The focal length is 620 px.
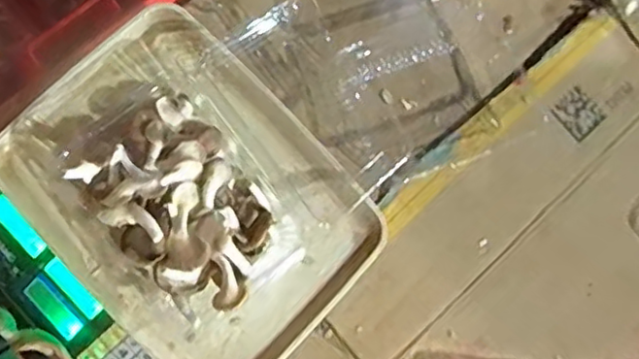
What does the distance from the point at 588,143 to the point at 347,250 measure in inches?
12.14

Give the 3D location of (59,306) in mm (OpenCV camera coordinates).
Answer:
(-227, 112, 527)

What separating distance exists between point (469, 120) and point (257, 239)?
0.972ft

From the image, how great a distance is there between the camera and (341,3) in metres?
0.65

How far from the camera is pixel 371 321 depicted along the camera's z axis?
625mm

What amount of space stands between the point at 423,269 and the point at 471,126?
151mm

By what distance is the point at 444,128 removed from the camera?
26.04 inches

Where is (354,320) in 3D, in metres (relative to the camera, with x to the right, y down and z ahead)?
(0.029, 0.131, 0.621)

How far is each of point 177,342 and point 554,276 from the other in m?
0.38

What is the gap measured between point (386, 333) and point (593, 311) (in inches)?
8.03

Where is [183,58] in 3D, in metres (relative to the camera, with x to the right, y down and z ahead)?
(-0.116, -0.103, 0.512)

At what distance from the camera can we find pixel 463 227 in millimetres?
654

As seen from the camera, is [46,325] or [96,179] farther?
[46,325]

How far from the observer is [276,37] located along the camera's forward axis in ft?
2.03

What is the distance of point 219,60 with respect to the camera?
51.4 cm

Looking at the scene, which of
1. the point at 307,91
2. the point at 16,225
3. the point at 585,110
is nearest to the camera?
the point at 16,225

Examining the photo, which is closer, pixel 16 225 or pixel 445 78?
pixel 16 225

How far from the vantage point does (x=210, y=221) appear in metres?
0.45

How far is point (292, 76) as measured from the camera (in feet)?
2.06

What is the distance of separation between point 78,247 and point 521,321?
42.7 centimetres

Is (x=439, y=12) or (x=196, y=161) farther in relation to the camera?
(x=439, y=12)

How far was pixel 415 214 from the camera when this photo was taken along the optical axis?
2.115 ft

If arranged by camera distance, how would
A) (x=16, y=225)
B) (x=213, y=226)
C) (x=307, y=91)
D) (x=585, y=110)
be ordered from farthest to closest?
1. (x=585, y=110)
2. (x=307, y=91)
3. (x=16, y=225)
4. (x=213, y=226)
